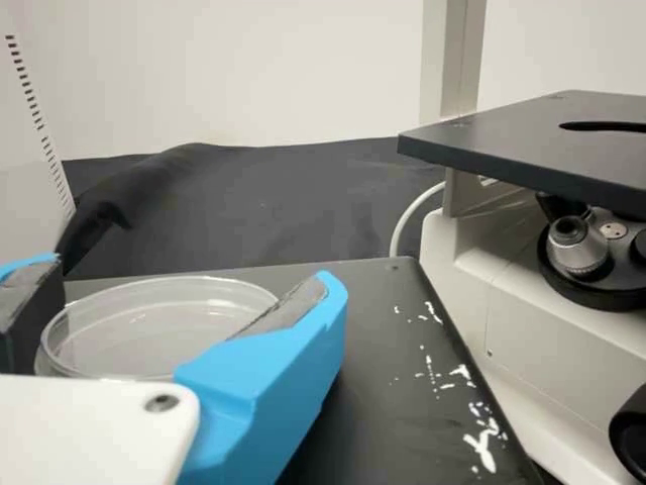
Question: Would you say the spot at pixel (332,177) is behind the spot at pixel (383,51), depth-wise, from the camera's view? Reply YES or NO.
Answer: NO

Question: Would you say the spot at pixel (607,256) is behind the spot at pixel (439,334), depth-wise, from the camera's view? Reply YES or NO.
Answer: YES

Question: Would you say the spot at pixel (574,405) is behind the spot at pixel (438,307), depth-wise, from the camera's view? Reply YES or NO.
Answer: YES

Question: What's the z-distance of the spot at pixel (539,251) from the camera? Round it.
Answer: 10 inches

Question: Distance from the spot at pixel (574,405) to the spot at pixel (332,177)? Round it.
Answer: 17 inches

